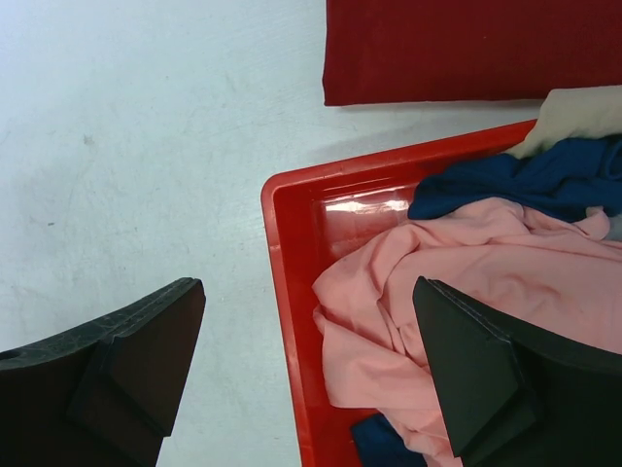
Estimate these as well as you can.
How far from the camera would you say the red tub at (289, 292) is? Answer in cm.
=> It's 32.4 centimetres away.
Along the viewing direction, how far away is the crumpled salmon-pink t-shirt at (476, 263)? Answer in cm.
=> Roughly 27.1 centimetres.
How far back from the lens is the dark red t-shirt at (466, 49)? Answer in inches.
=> Maybe 11.5 inches.
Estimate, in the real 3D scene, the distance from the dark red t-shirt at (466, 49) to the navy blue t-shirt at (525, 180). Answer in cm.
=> roughly 11.5 centimetres
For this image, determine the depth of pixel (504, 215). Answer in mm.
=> It's 260 millimetres away.
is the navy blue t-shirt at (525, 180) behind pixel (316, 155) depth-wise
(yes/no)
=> no
